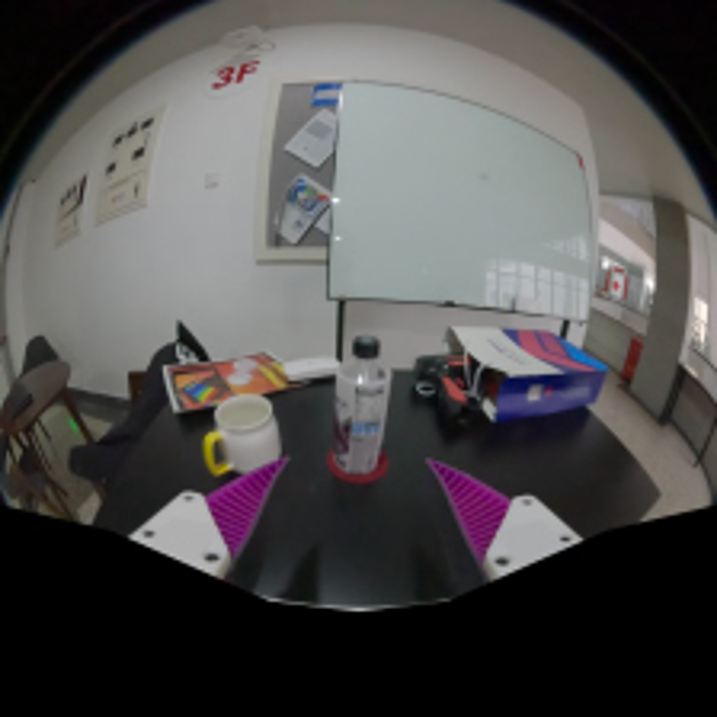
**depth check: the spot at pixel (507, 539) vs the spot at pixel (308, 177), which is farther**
the spot at pixel (308, 177)

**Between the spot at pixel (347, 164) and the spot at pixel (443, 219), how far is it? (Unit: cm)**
about 37.0 cm

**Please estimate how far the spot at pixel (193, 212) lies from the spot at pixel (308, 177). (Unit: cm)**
about 61.6 cm

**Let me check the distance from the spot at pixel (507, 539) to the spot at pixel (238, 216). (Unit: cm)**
about 144.1 cm

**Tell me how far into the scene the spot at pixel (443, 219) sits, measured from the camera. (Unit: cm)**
about 83.1 cm

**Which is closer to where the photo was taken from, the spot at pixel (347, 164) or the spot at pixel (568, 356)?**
the spot at pixel (568, 356)

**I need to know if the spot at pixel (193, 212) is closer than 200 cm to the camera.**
yes

